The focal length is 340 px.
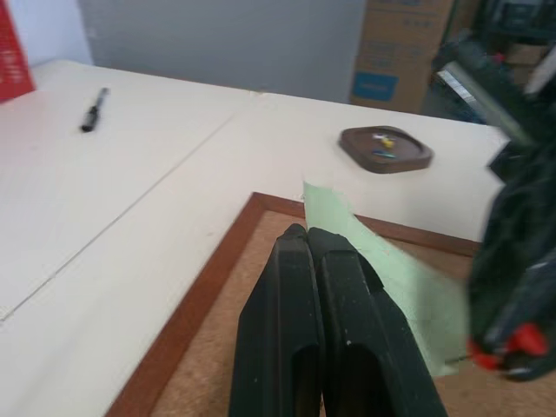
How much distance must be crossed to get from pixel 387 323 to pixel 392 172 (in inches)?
12.85

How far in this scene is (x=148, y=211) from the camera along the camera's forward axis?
0.296 metres

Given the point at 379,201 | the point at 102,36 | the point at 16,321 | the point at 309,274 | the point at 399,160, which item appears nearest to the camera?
the point at 309,274

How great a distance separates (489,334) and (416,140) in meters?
0.369

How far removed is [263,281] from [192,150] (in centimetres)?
34.2

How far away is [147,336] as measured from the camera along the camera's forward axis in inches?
7.85

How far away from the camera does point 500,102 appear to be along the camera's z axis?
0.125m

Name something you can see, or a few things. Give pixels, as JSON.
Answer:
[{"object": "green note", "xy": [394, 282]}]

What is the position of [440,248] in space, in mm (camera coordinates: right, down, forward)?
(121, 31, 255)

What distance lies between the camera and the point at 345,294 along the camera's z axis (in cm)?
6.3

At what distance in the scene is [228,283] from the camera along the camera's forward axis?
219mm

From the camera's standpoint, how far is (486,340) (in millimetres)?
73

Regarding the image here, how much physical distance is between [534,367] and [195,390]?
0.142 metres

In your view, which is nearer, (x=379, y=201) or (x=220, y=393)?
(x=220, y=393)

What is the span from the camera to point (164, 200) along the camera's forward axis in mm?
311

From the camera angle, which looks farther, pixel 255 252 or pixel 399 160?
pixel 399 160

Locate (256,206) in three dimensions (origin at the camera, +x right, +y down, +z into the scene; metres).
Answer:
(-0.018, -0.001, 0.286)

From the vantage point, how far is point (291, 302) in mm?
62
